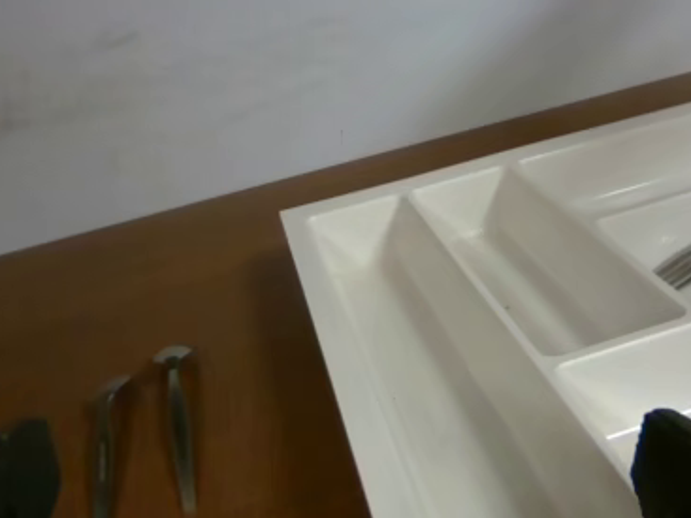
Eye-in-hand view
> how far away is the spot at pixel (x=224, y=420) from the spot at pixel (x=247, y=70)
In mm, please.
349 millimetres.
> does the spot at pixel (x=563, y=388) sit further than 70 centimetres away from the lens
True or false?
False.
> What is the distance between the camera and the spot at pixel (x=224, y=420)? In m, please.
0.36 metres.
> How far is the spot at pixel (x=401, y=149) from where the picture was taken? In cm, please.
64 centimetres.
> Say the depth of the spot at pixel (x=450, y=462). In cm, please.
31 centimetres.
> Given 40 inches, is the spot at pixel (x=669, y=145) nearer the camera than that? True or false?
True.
